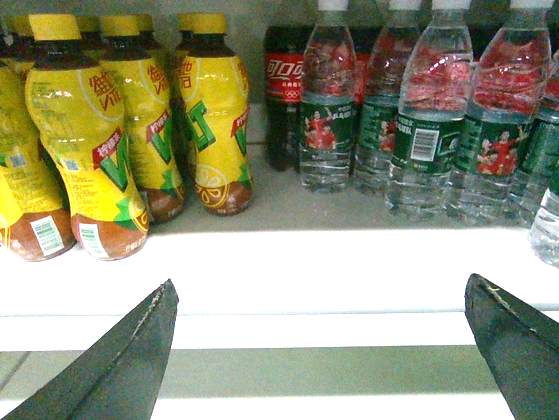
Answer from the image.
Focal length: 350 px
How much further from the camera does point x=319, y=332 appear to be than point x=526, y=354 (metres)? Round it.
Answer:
Roughly 0.21 m
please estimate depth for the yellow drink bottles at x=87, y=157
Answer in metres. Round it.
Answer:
Roughly 0.27 m
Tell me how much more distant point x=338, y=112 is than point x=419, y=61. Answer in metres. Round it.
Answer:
Roughly 0.08 m
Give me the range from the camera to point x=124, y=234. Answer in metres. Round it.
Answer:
Roughly 0.32 m
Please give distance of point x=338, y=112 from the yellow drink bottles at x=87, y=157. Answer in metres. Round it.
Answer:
Roughly 0.26 m
